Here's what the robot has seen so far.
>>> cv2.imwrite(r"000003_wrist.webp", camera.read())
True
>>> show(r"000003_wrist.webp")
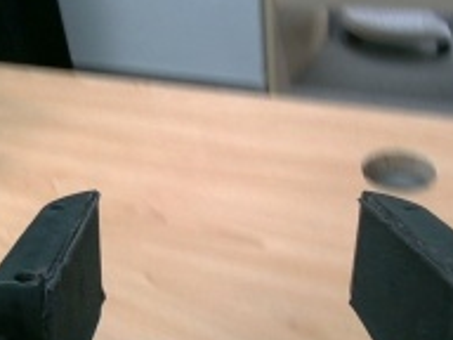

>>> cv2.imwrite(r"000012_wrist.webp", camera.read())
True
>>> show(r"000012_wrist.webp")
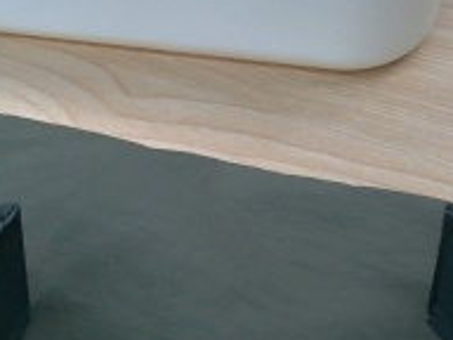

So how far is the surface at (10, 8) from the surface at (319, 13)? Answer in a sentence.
The surface at (319, 13) lies at a distance from the surface at (10, 8) of about 0.138 m.
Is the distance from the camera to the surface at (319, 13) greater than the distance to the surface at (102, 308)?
Yep.
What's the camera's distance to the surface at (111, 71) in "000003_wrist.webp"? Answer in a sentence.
The surface at (111, 71) in "000003_wrist.webp" sits 1.950 m from the camera.
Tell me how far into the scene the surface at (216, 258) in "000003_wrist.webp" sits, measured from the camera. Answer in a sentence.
The distance from the camera to the surface at (216, 258) in "000003_wrist.webp" comes out to 0.316 m.
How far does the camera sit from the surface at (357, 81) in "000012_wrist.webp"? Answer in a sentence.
The surface at (357, 81) in "000012_wrist.webp" lies at roughly 0.204 m from the camera.
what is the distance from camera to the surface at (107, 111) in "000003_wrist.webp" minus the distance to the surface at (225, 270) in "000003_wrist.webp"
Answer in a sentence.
Behind the surface at (225, 270) in "000003_wrist.webp", at a greater camera distance, sits the surface at (107, 111) in "000003_wrist.webp", by 0.184 m.
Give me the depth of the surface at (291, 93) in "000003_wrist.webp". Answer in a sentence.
The distance from the camera to the surface at (291, 93) in "000003_wrist.webp" is 1.769 m.
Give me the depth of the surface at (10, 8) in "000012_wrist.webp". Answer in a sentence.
From the lens, the surface at (10, 8) in "000012_wrist.webp" is about 0.228 m away.
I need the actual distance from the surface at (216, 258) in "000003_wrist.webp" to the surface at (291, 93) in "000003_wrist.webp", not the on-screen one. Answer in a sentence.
The surface at (291, 93) in "000003_wrist.webp" lies at a distance from the surface at (216, 258) in "000003_wrist.webp" of about 1.503 m.
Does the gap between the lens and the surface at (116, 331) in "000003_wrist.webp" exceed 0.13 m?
Yep.
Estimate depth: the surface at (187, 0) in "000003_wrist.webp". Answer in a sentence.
In camera coordinates, the surface at (187, 0) in "000003_wrist.webp" has a depth of 1.639 m.
